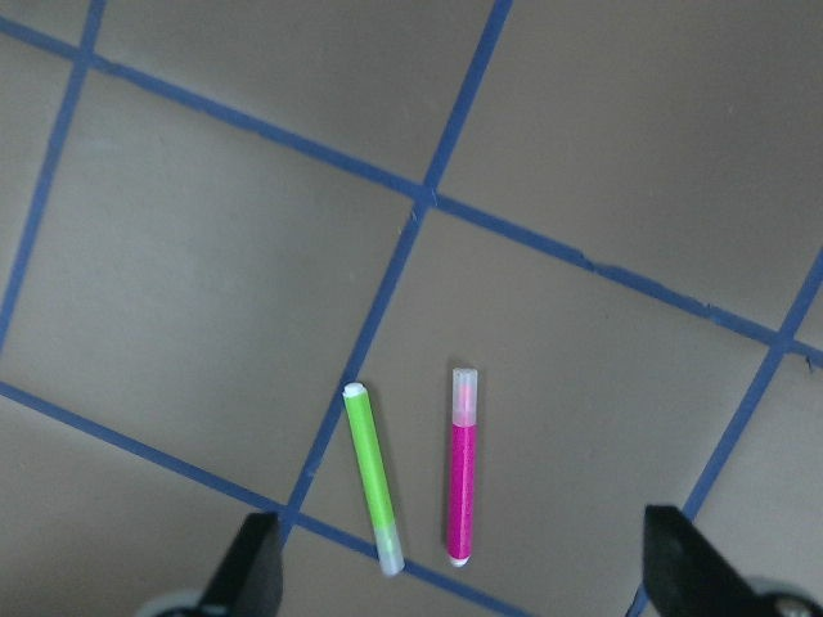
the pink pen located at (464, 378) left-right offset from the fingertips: Right 2 cm
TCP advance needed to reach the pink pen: 23 cm
